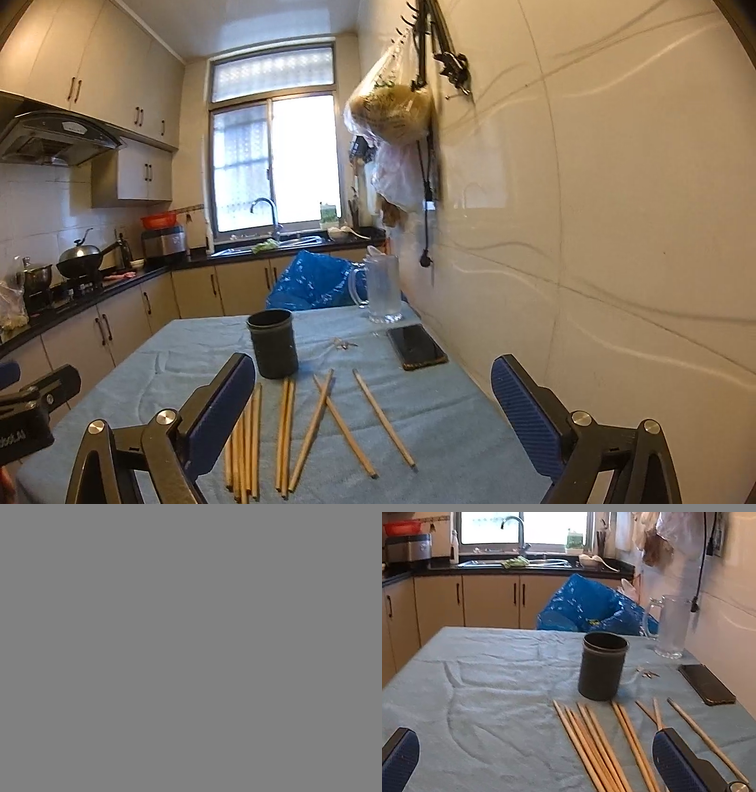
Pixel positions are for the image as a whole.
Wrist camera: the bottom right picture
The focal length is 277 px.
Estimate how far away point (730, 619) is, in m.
0.643
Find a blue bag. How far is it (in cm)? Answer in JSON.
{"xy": [583, 607], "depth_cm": 103.4}
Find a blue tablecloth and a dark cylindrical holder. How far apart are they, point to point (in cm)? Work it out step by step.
Blue tablecloth: pixel (471, 755), depth ≈ 33.3 cm
Dark cylindrical holder: pixel (602, 665), depth ≈ 44.2 cm
Gap in the image plane ≈ 22.1 cm
Depth gap = 44.2 - 33.3 = 10.9 cm
Distance = √(gap in the image plane² + depth gap²) = √(22.1² + 10.9²) = 24.6 cm
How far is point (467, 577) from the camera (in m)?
1.654
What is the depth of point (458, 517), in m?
2.090
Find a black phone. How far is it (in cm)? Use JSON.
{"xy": [707, 683], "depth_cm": 50.7}
